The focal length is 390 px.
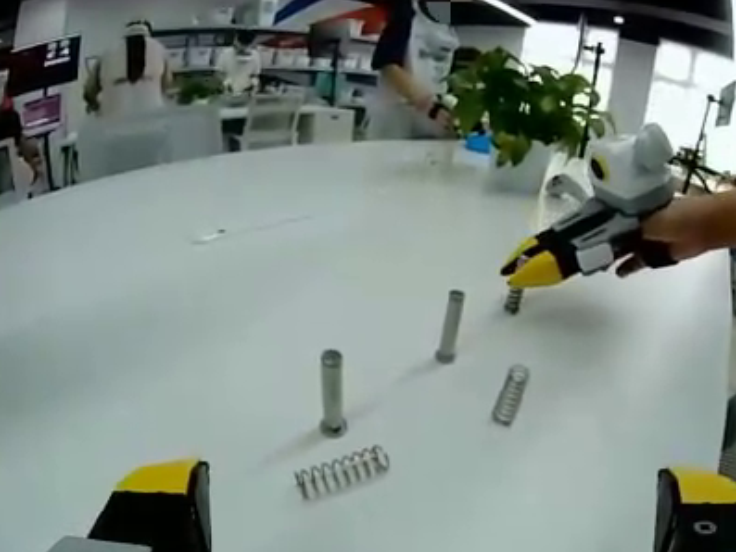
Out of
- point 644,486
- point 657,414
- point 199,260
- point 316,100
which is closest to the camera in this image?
point 644,486

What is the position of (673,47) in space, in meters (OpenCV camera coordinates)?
(3.707, -3.078, 3.226)

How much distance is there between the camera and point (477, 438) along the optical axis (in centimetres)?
22.1

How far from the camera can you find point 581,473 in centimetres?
18.8

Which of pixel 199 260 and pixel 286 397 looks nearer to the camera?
pixel 286 397

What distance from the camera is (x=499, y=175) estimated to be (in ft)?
2.763

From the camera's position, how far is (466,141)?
1.402 meters

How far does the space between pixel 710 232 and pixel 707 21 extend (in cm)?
496.3

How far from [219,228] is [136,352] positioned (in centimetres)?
27.8

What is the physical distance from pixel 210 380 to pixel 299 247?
243mm

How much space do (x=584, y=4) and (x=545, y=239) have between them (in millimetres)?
5251

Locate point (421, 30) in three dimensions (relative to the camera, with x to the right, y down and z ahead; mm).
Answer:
(172, -1006, 1369)

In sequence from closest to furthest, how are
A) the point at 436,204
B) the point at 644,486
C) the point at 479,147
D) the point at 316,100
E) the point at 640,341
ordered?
the point at 644,486 → the point at 640,341 → the point at 436,204 → the point at 479,147 → the point at 316,100

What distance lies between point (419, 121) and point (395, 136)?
0.397 ft

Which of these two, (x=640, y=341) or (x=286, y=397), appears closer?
(x=286, y=397)

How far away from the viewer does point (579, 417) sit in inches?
9.10

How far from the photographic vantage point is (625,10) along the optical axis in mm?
3160

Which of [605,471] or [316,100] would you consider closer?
[605,471]

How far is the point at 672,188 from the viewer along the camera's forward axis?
0.265 meters

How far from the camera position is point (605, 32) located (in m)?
3.815

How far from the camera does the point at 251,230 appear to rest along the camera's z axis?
0.520 metres

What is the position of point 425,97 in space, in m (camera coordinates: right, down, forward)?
(0.199, -0.699, 1.406)

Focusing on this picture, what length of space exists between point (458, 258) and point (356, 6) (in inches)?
223.04
